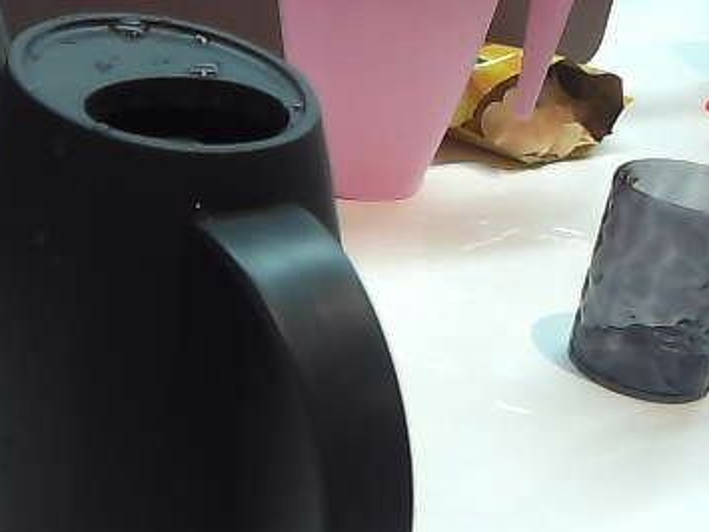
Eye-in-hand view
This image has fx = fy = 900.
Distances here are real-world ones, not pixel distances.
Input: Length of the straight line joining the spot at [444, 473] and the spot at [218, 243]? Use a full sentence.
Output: The 3D distance between the spot at [444, 473] and the spot at [218, 243] comes to 21.4 cm.
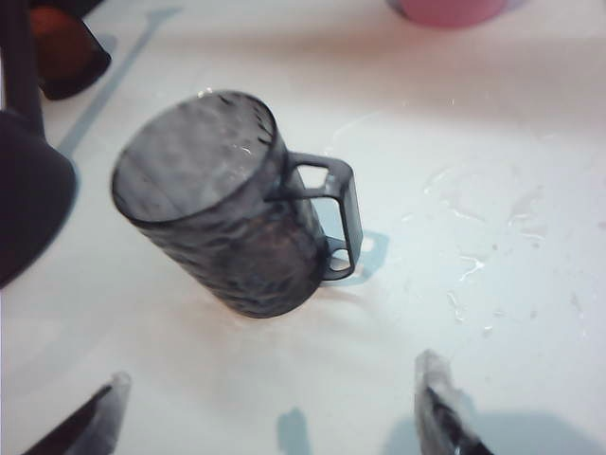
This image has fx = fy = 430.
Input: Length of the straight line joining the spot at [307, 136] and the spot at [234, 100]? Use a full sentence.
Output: The 3D distance between the spot at [307, 136] and the spot at [234, 100] comes to 12.3 cm.
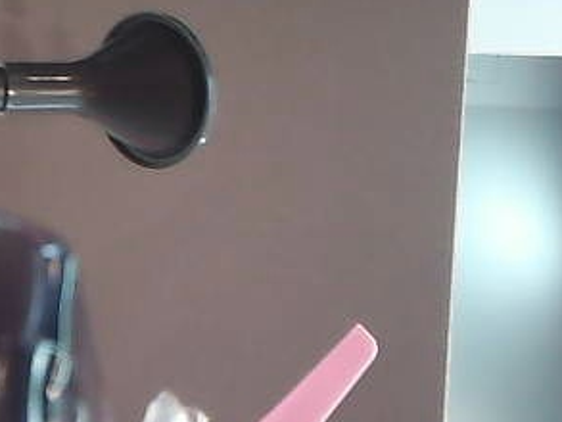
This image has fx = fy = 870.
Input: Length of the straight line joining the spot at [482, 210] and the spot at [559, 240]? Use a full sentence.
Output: The 3D distance between the spot at [482, 210] and the spot at [559, 240] comes to 40.8 cm.
